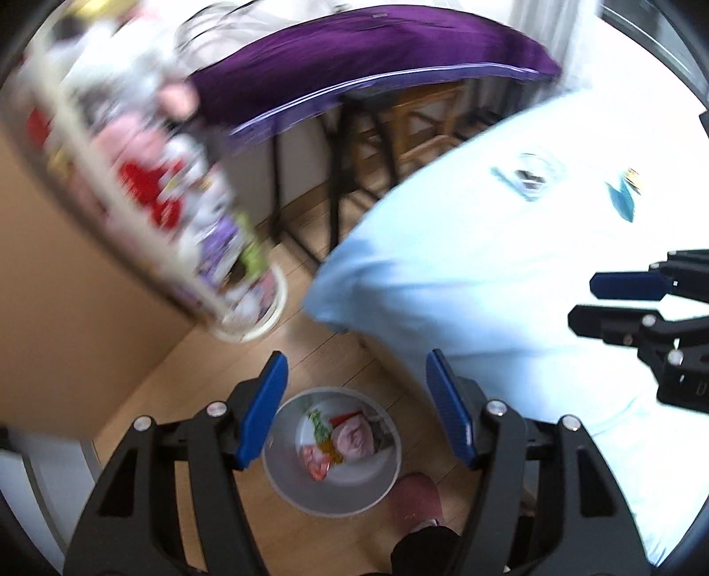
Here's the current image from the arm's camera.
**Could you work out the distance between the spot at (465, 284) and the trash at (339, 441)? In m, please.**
0.498 metres.

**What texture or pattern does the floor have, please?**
Wood grain with plank lines

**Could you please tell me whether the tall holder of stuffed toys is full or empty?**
It is full of stuffed toys.

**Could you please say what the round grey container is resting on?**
The round grey container is on the wooden floor.

